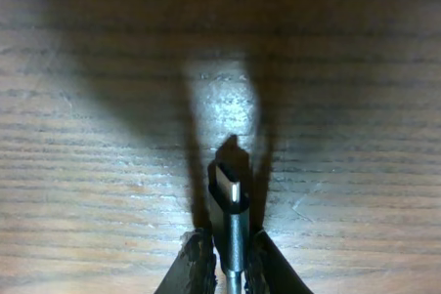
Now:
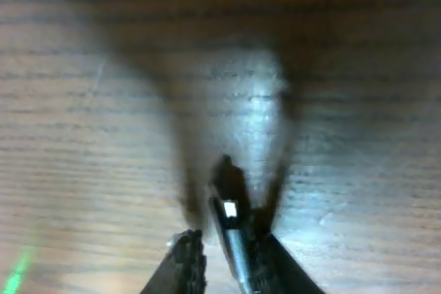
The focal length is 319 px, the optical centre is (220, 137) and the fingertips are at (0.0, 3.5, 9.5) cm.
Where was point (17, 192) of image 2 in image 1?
out of view
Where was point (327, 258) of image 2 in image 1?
[298, 248]
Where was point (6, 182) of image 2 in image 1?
out of view
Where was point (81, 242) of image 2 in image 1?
[30, 245]
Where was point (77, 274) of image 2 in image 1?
[21, 288]
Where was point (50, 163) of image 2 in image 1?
out of view
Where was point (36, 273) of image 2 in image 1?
out of view
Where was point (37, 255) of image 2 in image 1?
out of view
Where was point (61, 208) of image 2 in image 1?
[7, 202]
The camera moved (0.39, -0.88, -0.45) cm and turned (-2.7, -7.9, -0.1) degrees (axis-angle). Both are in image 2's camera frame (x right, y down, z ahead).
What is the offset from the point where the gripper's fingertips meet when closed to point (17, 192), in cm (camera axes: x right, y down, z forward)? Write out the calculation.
Match in image 1: out of view, so can't triangulate
Depth ≈ 9.4 cm
Right of the camera ≈ -6.1 cm
Down from the camera ≈ 1.7 cm
From the fingertips = (right, down, depth) − fingertips = (-6.1, 1.7, 9.4) − (0.0, 3.5, 9.5) = (-6.1, -1.8, -0.1) cm
Between the fingers? no
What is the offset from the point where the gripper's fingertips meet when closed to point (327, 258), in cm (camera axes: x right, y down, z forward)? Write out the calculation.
Match in image 1: (298, 248)
Lens distortion: small
With the camera's turn undone = (298, 248) rotated by (2.7, 7.9, 0.1) degrees = (345, 236)
Shift in y = 236 − 258 = -22 px
Pixels from centre = 236 − 137 = 99 px
Depth = (focal length × move down − pixels from centre × move ahead) ÷ shift = (319 × (-0.88) − 99 × (-0.45)) ÷ (-22) = (-280.72 − (-44.55)) ÷ (-22) = -236.17 ÷ (-22) = 10.7 cm
Right of the camera = (x − centre x) × depth ÷ focal length = (327 − 220) × 10.7 ÷ 319 = 3.6 cm
Down from the camera = (y − centre y) × depth ÷ focal length = (258 − 137) × 10.7 ÷ 319 = 4.1 cm
From the fingertips = (right, down, depth) − fingertips = (3.6, 4.1, 10.7) − (0.0, 3.5, 9.5) = (3.6, 0.6, 1.2) cm
Between the fingers? maybe
